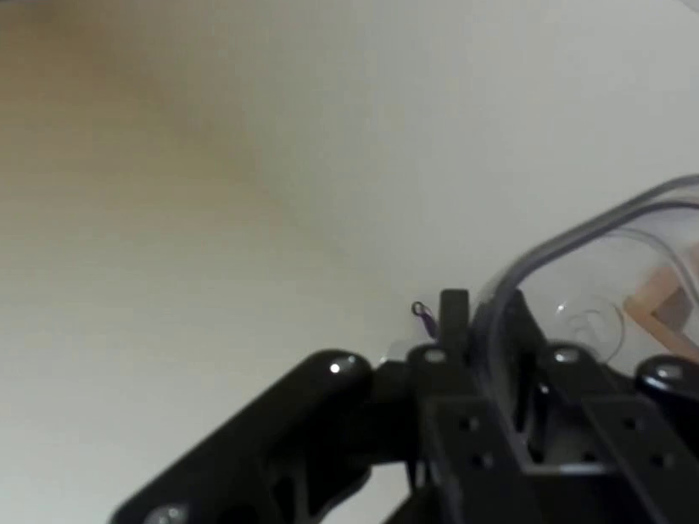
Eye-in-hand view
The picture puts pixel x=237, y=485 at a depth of 0.3 ft.
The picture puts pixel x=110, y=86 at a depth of 5.3 ft.
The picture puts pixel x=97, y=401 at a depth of 3.4 ft.
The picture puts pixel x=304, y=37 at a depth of 4.7 ft.
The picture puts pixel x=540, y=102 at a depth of 4.1 ft.
